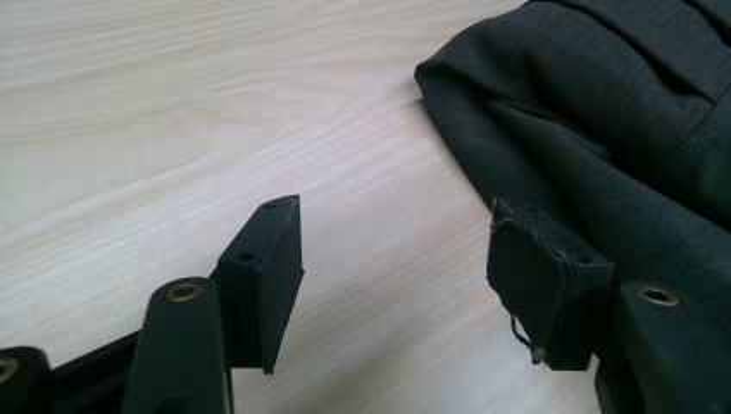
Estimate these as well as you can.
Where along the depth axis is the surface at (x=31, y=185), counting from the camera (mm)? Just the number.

123

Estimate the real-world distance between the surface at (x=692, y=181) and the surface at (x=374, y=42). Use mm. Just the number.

146

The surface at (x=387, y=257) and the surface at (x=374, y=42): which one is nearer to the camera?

surface at (x=387, y=257)

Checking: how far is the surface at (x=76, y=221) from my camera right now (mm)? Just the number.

120

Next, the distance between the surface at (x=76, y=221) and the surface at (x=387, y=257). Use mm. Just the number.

103

